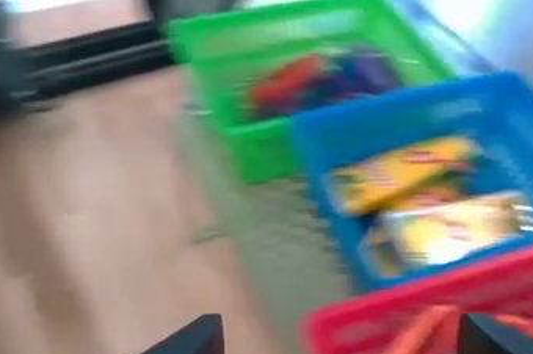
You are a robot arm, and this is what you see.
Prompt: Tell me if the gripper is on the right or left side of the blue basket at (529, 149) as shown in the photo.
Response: left

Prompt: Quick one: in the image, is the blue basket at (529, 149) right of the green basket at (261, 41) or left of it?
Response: right

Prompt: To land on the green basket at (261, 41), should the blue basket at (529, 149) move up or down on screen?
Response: up

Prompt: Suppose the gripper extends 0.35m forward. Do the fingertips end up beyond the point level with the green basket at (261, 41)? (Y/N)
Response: Y

